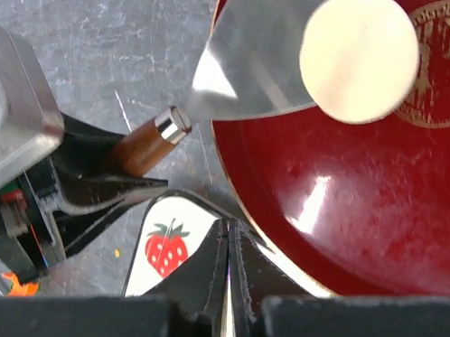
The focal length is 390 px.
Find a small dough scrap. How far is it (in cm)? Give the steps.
Location: (358, 54)
Opposite edges: (302, 44), (416, 69)
Apparent span = sqrt((416 - 302)^2 + (69 - 44)^2) = 117 px
Real span ≈ 5.1 cm
Depth = focal length * real span / apparent span = 390 * 5.1 / 117 = 17.0 cm
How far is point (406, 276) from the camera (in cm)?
24.5
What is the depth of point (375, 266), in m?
0.254
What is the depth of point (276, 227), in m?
0.278
